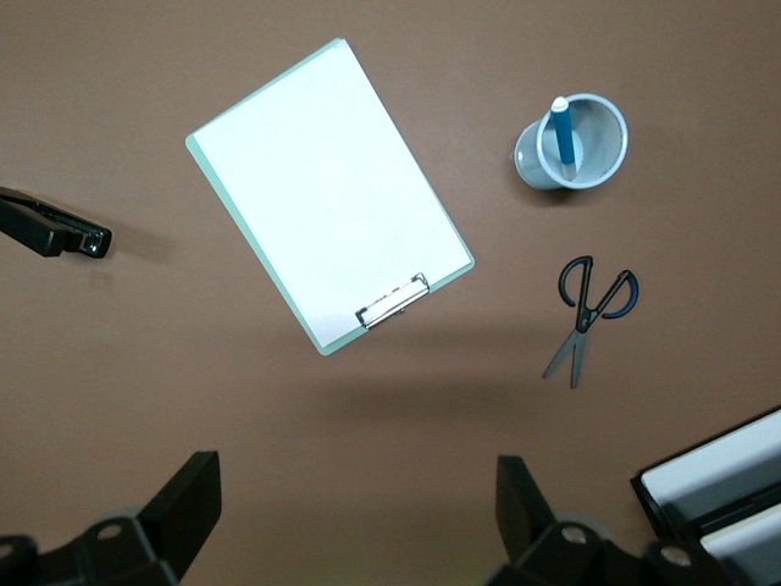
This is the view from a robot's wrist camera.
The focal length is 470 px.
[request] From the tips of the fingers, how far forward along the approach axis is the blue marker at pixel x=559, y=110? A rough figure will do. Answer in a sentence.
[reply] The remaining forward travel before the fingers are even with the blue marker at pixel x=559, y=110 is 0.30 metres.
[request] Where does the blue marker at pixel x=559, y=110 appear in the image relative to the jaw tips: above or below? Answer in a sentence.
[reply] In the image, the blue marker at pixel x=559, y=110 is above the jaw tips.
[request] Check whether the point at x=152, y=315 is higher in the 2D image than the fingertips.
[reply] Yes.
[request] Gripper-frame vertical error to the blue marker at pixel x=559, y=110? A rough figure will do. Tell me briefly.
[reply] It's 0.20 metres up.
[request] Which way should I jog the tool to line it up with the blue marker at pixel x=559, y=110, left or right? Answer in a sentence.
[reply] For alignment with the blue marker at pixel x=559, y=110, the direction of travel is right.
